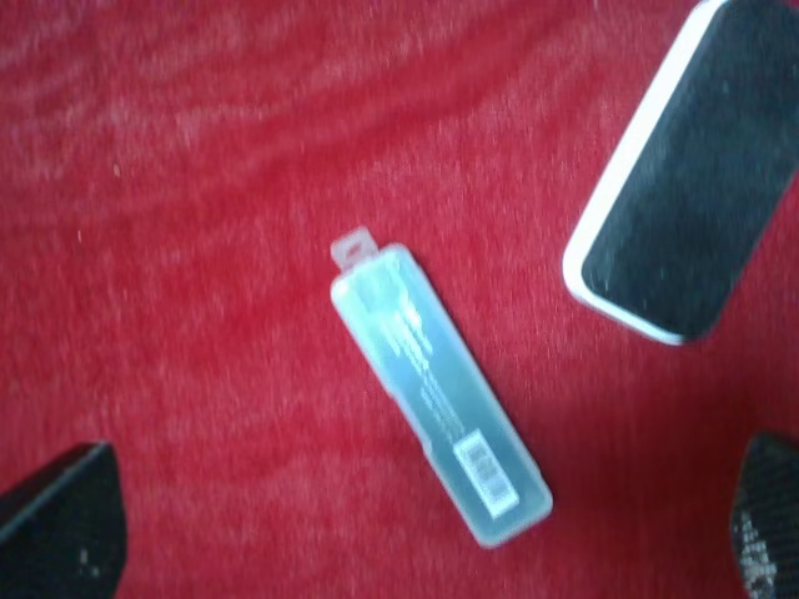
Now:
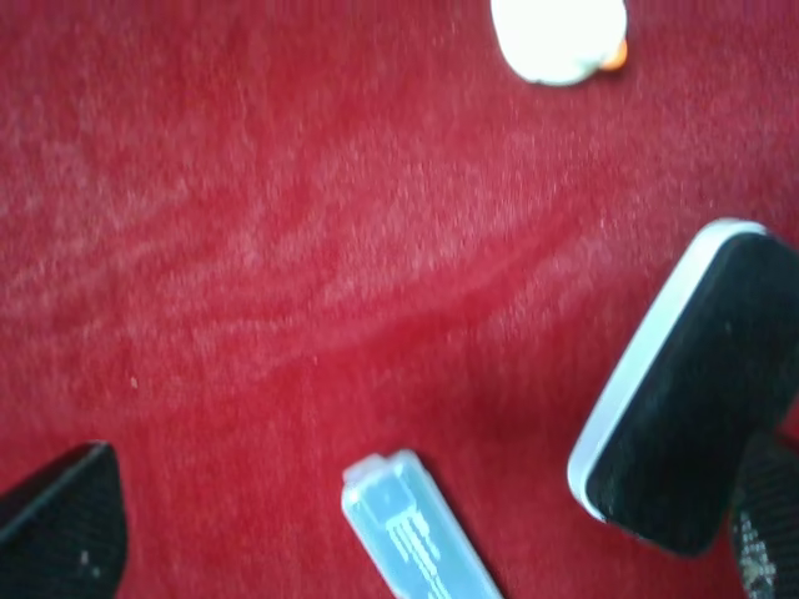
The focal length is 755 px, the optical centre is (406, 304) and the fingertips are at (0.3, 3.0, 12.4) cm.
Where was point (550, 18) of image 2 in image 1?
out of view
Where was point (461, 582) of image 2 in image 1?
[454, 378]
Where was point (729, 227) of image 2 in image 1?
out of view
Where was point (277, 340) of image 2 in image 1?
[263, 127]
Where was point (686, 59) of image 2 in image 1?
out of view
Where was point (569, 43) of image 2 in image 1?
out of view
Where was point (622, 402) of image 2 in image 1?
[621, 177]
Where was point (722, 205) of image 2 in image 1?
out of view
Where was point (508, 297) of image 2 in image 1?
[500, 84]
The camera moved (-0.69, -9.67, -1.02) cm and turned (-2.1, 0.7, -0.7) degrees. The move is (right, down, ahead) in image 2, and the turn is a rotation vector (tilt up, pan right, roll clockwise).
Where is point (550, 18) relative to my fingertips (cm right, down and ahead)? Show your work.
In image 1: out of view, so can't triangulate
Depth by eye ≈ 26.9 cm
Right of the camera = (x − centre x) × depth ÷ focal length = (550 − 406) × 26.9 ÷ 755 = 5.1 cm
Down from the camera = (y − centre y) × depth ÷ focal length = (18 − 304) × 26.9 ÷ 755 = -10.2 cm
Offset = (right, down, depth) − fingertips = (5.1, -10.2, 26.9) − (0.3, 3.0, 12.4) = (4.8, -13.2, 14.5) cm
Between the fingers? no
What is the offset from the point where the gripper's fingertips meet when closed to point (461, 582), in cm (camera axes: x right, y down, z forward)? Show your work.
In image 1: (454, 378)
Lens distortion: small
Without the rotation = (454, 378) rotated by (2.1, -0.7, 0.7) degrees = (444, 351)
Parallax in y = 351 − 582 = -231 px
Pixels from centre = 351 − 304 = 47 px
Depth = (focal length × move down − pixels from centre × move ahead) ÷ parallax = (755 × (-9.67) − 47 × (-1.02)) ÷ (-231) = (-7300.85 − (-47.94)) ÷ (-231) = -7252.91 ÷ (-231) = 31.4 cm
Right of the camera = (x − centre x) × depth ÷ focal length = (461 − 406) × 31.4 ÷ 755 = 2.3 cm
Down from the camera = (y − centre y) × depth ÷ focal length = (582 − 304) × 31.4 ÷ 755 = 11.6 cm
Offset = (right, down, depth) − fingertips = (2.3, 11.6, 31.4) − (0.3, 3.0, 12.4) = (2.0, 8.6, 19.0) cm
Between the fingers? no
